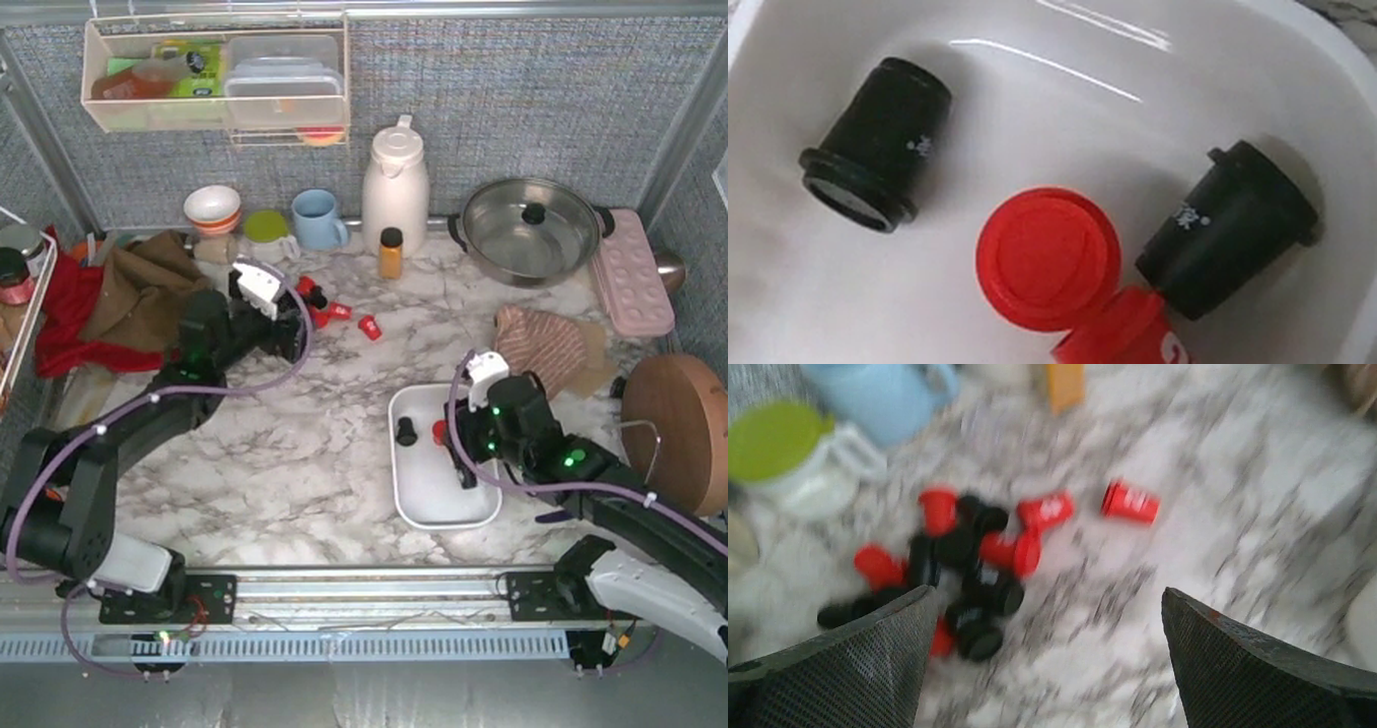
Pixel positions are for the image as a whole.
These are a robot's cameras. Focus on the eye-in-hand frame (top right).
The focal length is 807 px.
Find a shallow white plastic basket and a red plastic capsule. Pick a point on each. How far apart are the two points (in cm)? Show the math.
Shallow white plastic basket: pixel (743, 299), depth: about 23.9 cm
Red plastic capsule: pixel (1050, 262), depth: about 19.8 cm
Gap in the image plane: about 9.0 cm
Depth gap = 23.9 - 19.8 = 4.1 cm
Straight-line distance = sqrt(gap in the image plane^2 + depth gap^2) = sqrt(9.0^2 + 4.1^2) = 9.9 cm
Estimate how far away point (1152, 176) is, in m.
0.234
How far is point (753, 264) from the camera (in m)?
0.237
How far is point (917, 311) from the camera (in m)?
0.244
